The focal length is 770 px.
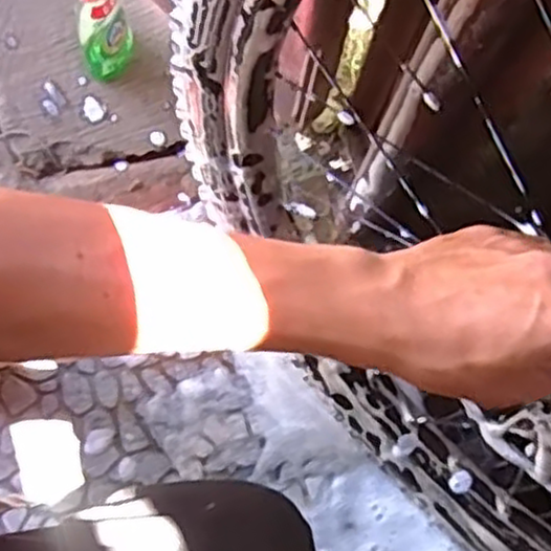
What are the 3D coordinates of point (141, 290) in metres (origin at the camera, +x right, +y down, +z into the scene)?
(-0.062, 0.007, 0.355)

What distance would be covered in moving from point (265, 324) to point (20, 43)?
2.279 ft

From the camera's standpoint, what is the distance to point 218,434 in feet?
2.627

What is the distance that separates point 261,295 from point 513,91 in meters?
0.301

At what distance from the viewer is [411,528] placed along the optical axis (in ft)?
2.605

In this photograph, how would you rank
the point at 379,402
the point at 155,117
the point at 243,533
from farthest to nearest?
1. the point at 155,117
2. the point at 379,402
3. the point at 243,533

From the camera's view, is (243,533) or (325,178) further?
(325,178)

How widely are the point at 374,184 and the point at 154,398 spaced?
313 mm

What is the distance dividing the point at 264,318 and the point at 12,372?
51.8cm

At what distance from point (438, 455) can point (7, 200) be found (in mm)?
532

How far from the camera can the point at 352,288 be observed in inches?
14.30

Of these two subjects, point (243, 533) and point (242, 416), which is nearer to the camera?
point (243, 533)

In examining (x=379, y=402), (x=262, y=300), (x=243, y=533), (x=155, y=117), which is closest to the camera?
(x=262, y=300)

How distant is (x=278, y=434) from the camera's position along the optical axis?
80.7 centimetres

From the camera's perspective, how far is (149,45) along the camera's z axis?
910 millimetres

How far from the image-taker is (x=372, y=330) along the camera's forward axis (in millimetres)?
358

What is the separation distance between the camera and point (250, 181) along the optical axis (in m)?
0.629

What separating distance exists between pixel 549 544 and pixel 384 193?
34.0cm

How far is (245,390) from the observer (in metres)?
0.813

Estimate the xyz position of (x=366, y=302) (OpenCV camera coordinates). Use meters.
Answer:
(0.041, 0.012, 0.362)

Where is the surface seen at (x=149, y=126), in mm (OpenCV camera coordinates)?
(-147, -173, 892)

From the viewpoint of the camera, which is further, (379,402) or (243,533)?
(379,402)

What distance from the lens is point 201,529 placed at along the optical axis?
0.520 m
